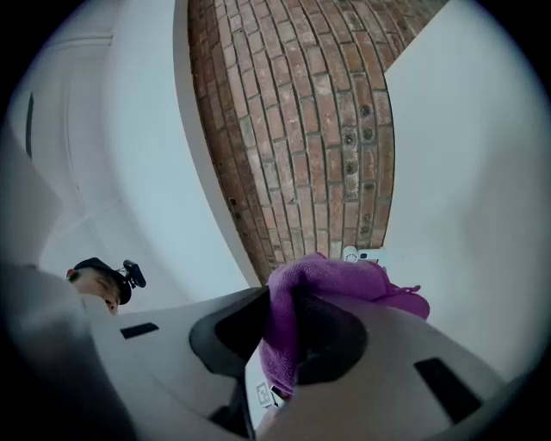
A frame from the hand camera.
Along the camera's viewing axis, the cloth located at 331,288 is 0.09 metres out.
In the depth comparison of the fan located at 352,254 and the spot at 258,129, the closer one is the spot at 258,129.
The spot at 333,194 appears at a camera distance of 0.45 metres.
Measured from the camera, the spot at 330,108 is 0.31 metres away.
